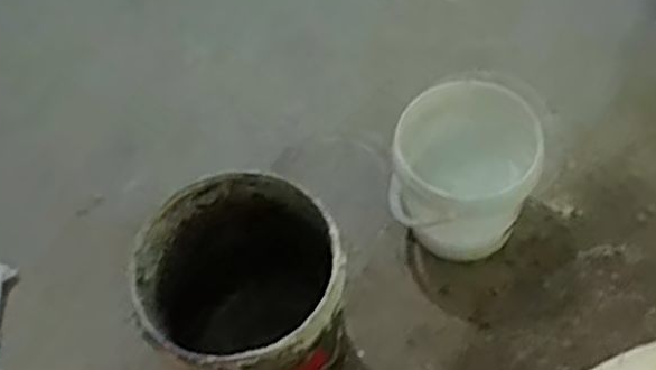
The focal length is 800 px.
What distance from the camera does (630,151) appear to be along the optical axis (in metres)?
1.720

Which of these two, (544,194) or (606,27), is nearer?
(544,194)

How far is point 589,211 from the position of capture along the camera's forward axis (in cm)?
164.1

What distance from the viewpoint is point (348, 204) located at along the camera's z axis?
5.998ft

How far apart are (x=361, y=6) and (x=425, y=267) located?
2.381ft

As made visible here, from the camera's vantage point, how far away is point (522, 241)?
1615 mm

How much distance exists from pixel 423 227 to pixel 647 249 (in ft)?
1.589

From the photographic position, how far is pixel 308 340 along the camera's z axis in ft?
3.763

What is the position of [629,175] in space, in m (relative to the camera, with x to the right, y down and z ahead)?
(0.647, -0.021, 1.684)

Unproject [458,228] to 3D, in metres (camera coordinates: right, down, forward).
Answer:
(0.235, 0.078, 1.429)

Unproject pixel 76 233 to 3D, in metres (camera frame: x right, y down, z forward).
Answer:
(-0.541, 0.106, 1.757)

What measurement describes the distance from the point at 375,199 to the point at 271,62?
0.415m

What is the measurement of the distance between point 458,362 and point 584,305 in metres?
0.296

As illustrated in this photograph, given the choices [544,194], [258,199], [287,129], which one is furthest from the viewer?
[287,129]

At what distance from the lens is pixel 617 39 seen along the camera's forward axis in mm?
1903

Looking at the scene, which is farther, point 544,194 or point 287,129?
point 287,129

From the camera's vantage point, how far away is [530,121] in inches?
54.53

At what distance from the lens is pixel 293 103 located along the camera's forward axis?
1851 mm

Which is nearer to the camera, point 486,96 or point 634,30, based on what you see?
point 486,96

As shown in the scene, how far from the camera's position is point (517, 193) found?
1.405 m

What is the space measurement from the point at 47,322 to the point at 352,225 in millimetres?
676

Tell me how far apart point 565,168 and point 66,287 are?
108.4 centimetres

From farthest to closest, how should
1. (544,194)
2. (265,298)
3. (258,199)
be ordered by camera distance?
(544,194) → (265,298) → (258,199)
